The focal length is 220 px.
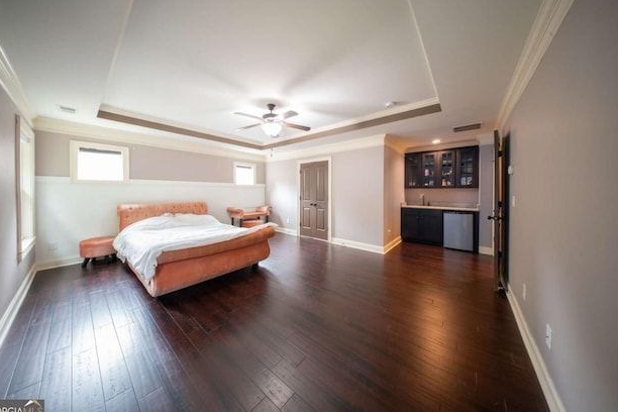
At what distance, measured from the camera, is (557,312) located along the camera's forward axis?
1373 millimetres

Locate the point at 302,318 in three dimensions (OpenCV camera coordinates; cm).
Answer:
(-7, 114, 220)

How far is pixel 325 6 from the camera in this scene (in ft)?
5.15

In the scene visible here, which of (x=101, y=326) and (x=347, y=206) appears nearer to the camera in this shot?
(x=101, y=326)

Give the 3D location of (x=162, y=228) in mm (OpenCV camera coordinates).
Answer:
(-2664, 409, 3843)

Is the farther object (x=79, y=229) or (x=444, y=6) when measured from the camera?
(x=79, y=229)

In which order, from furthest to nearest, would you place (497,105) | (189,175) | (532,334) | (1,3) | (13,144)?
(189,175) → (497,105) → (13,144) → (532,334) → (1,3)

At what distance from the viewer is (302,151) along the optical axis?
5.83 m

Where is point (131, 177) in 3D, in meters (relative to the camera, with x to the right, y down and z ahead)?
(-3.58, -0.58, 4.27)

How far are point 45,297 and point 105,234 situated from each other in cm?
171

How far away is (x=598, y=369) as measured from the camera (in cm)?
96

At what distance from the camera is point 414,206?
5.45m

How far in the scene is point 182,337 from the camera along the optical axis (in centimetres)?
188

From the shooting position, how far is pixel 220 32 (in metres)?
1.80

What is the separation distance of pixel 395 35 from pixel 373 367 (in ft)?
8.68

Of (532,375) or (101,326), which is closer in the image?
(532,375)

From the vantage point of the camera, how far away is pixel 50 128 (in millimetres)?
3401

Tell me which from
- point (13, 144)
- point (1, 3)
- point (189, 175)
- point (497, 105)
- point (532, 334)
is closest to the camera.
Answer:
point (1, 3)

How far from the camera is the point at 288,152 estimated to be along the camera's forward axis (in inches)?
242

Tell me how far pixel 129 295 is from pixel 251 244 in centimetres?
160

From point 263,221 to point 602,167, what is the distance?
239 inches

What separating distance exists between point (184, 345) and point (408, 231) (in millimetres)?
5109

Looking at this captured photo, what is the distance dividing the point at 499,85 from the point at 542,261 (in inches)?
74.6
